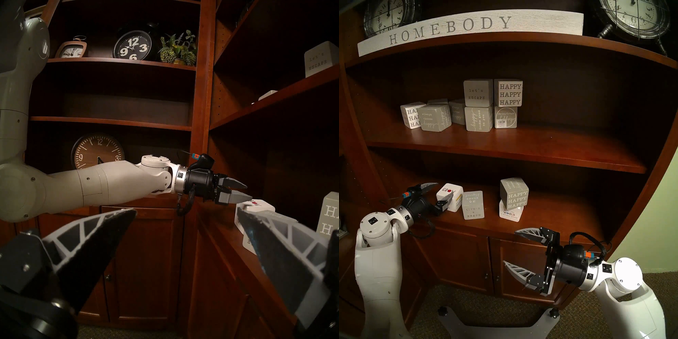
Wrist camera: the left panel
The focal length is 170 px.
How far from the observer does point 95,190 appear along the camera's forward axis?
381 mm

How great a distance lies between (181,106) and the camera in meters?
0.88

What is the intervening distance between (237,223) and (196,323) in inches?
20.15

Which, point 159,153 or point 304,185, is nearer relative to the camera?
point 304,185

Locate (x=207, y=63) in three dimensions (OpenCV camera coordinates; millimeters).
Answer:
(144, -412, 601)

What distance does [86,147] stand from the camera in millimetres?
733

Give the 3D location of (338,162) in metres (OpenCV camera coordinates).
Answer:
(0.436, -0.018, 0.340)

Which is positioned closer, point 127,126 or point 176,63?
point 127,126

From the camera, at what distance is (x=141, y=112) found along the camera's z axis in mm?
877

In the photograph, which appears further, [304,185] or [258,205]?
[304,185]

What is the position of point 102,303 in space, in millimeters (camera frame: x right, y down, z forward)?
(-340, 658, 730)

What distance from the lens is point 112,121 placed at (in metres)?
0.63

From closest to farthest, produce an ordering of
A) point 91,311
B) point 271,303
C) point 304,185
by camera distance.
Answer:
1. point 271,303
2. point 304,185
3. point 91,311

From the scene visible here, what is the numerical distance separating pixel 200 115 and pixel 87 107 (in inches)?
24.02

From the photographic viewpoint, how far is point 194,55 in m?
0.71

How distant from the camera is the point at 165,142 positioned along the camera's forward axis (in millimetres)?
863

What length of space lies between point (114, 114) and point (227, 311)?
92.0 cm

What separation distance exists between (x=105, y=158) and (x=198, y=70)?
54.2 cm

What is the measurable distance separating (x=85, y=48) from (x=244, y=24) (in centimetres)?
72.6

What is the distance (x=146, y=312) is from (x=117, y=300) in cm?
15.6

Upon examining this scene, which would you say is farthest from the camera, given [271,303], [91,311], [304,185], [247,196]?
[91,311]

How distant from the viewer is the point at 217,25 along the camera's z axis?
1.921 feet

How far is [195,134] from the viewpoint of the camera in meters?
0.65
